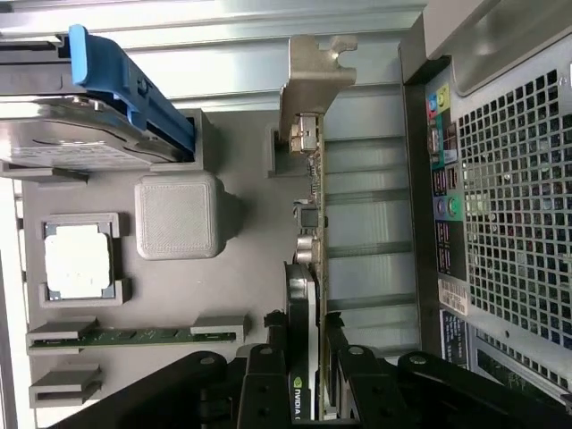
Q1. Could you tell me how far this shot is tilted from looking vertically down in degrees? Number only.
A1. 2

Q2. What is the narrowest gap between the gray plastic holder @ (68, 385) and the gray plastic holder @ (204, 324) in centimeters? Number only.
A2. 7.9

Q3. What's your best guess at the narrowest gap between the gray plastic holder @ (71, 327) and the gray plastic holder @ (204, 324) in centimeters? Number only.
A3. 7.1

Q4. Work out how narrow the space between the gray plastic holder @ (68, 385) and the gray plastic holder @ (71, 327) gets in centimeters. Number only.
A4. 1.8

